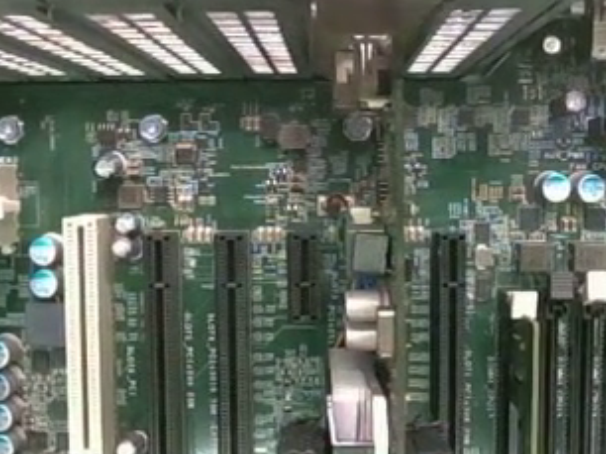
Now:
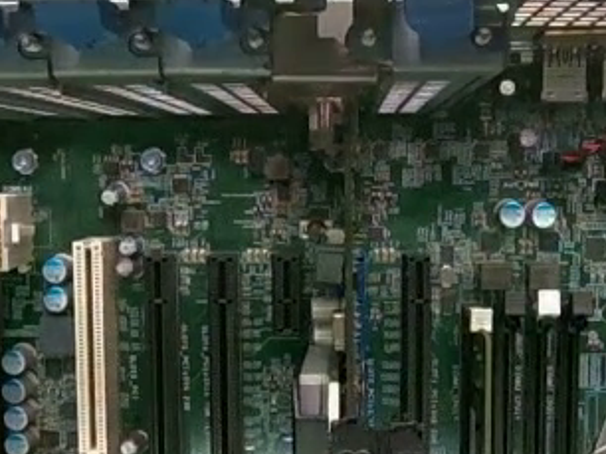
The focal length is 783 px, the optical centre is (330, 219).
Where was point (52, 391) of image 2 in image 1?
[40, 387]
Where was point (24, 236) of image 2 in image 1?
[9, 213]
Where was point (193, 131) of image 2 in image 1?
[198, 95]
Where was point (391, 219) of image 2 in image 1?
[419, 193]
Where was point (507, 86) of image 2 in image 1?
[552, 43]
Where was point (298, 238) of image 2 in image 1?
[315, 215]
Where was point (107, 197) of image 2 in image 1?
[102, 169]
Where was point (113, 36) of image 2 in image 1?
out of view
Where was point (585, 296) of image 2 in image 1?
out of view
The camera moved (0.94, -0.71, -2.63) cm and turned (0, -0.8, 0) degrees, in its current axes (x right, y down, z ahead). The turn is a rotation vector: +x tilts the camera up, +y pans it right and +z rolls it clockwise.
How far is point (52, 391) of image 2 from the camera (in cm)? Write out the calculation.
In image 1: (40, 387)
Lens distortion: small
With the camera's turn undone = (40, 387) rotated by (0, 0.8, 0) degrees = (52, 386)
Parallax in y = 386 − 391 = -5 px, too small to triangulate
Estimated depth ≈ 25.6 cm
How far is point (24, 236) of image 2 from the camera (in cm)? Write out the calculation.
In image 1: (9, 213)
Lens distortion: small
With the camera's turn undone = (9, 213) rotated by (0, 0.8, 0) degrees = (22, 213)
Parallax in y = 213 − 236 = -23 px
Pixels from centre = 213 − 219 = -6 px
Depth = (focal length × move down − pixels from centre × move ahead) ÷ parallax = (783 × (-0.71) − (-6) × (-2.63)) ÷ (-23) = (-555.93 − 15.78) ÷ (-23) = -571.71 ÷ (-23) = 24.9 cm
